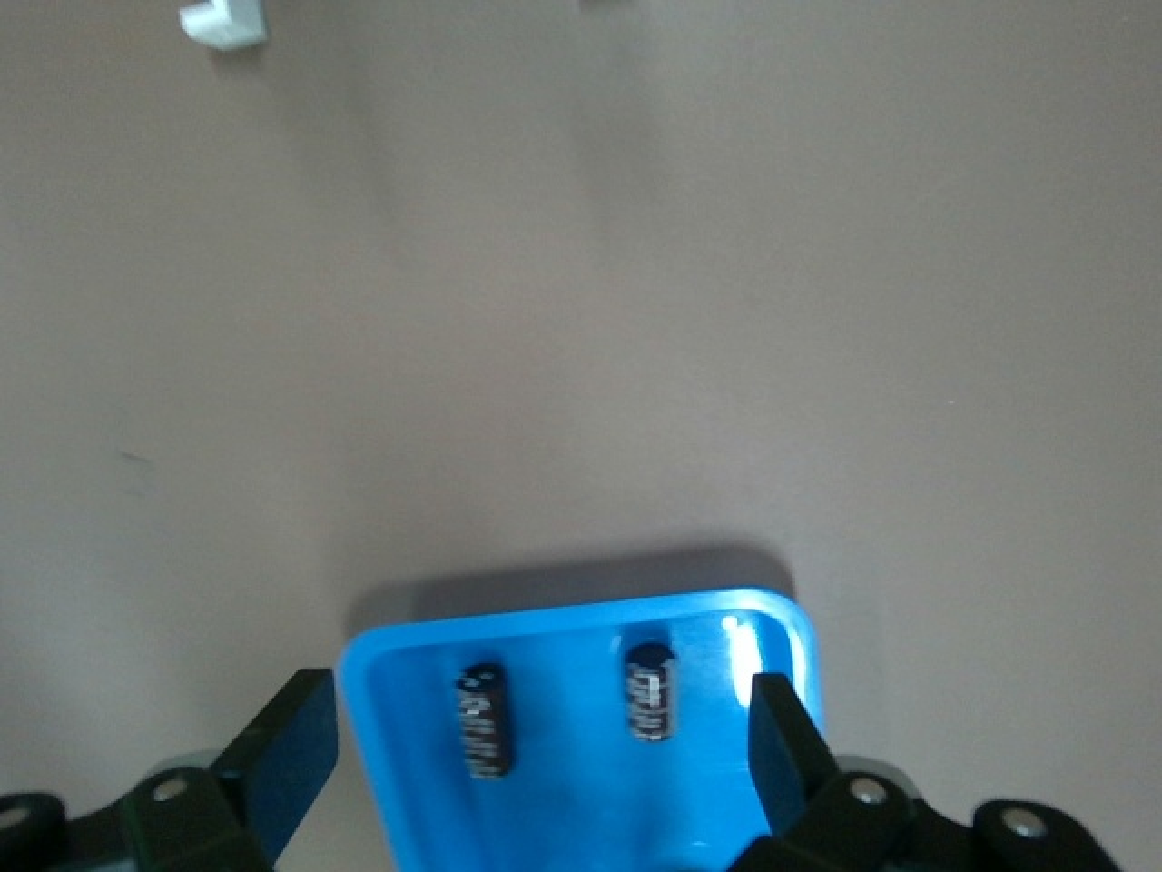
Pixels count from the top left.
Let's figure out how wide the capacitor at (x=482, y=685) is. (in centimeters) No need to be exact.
3 centimeters
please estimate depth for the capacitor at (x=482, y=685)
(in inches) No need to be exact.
16 inches
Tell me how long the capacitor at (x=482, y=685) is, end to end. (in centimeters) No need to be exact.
7 centimeters
